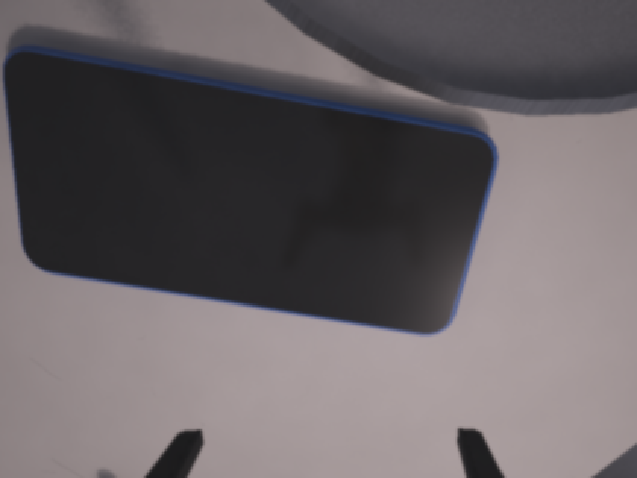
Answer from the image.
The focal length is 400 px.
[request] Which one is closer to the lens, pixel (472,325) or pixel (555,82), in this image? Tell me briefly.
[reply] That's pixel (555,82).
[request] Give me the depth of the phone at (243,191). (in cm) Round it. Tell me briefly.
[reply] Its depth is about 14cm.
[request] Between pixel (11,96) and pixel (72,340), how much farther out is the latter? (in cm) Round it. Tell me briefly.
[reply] Just about 4cm.
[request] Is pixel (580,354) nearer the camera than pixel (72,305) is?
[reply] yep
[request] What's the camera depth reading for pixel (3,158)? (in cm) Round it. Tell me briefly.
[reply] Close to 16cm.
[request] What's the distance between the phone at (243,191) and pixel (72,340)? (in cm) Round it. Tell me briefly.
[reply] I'd say 10cm.
